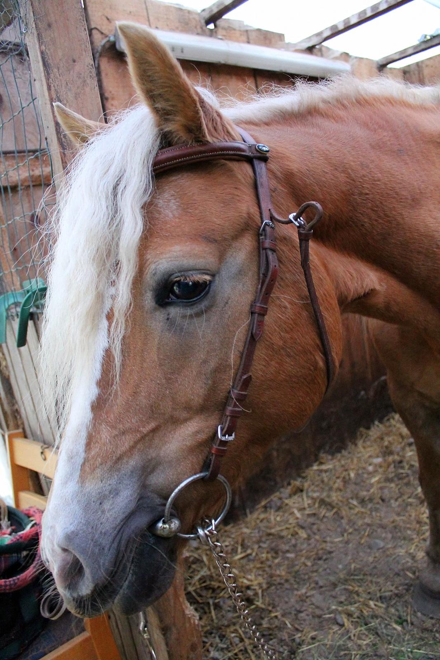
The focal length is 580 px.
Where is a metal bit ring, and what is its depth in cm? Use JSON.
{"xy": [187, 484], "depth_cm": 60.5}
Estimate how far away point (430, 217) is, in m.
0.76
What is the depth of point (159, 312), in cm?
60.4
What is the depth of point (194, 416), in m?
0.61
